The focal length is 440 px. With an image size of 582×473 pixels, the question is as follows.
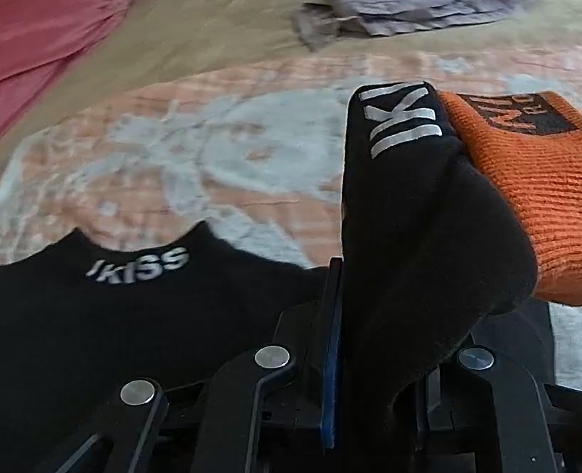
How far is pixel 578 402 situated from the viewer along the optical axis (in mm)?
66

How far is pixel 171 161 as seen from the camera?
0.465 metres

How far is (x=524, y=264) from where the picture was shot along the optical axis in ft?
0.258

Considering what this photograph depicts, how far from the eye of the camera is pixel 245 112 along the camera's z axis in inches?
20.28

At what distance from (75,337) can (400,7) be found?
67.2 centimetres

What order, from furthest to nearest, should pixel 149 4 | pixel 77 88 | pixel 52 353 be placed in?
pixel 149 4
pixel 77 88
pixel 52 353

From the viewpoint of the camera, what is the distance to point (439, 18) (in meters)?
0.640

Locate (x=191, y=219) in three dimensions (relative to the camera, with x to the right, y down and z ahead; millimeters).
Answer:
(-91, -14, 393)

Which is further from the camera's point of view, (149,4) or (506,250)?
(149,4)

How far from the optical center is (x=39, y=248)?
1.301 feet

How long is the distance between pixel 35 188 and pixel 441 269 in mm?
541

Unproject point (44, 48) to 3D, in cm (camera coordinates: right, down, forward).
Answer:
(-56.3, -37.4, 78.5)

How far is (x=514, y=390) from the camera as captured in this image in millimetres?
69

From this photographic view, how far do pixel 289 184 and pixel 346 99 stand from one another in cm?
15.7

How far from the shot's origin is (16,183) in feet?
1.677

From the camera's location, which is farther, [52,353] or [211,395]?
[52,353]

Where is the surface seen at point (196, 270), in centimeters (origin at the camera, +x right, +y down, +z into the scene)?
(-7.2, 2.7, 32.7)

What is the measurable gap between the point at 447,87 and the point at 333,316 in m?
0.455

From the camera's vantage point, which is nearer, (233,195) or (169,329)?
(169,329)

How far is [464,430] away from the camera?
6.9 centimetres

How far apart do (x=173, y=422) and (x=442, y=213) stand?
0.070m

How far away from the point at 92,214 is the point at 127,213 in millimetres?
45

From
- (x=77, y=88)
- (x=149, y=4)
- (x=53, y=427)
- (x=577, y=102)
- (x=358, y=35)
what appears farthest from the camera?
(x=149, y=4)
